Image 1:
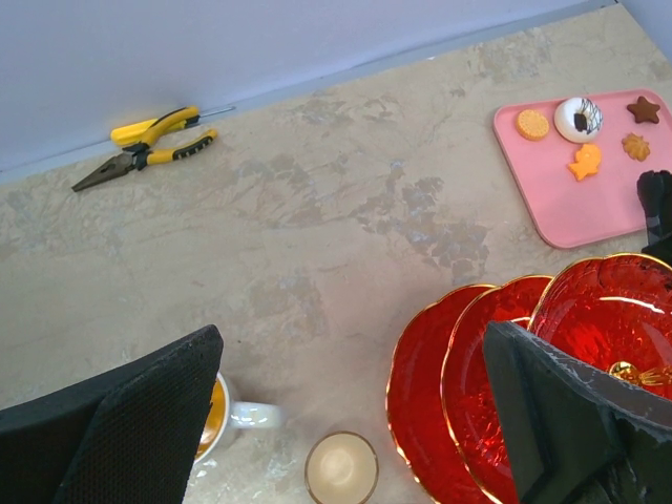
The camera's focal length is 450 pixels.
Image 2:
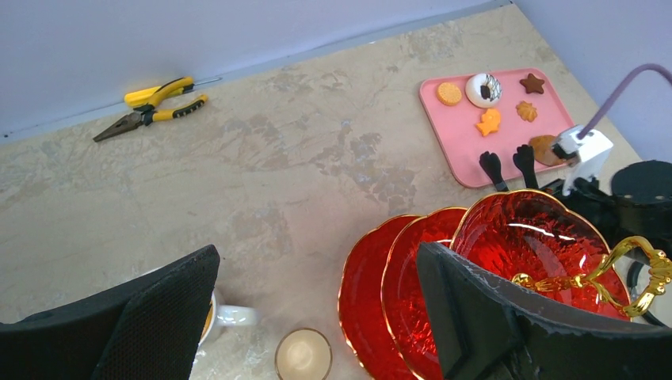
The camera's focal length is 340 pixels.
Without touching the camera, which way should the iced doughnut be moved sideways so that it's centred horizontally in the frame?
left

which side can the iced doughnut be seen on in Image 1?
right

